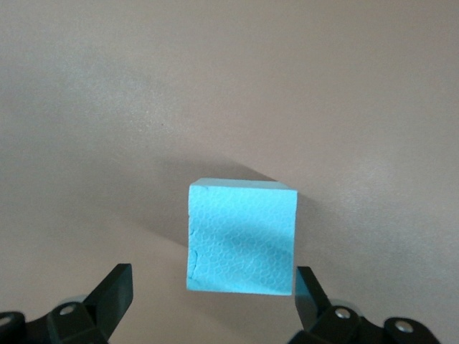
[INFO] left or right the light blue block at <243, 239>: Right.
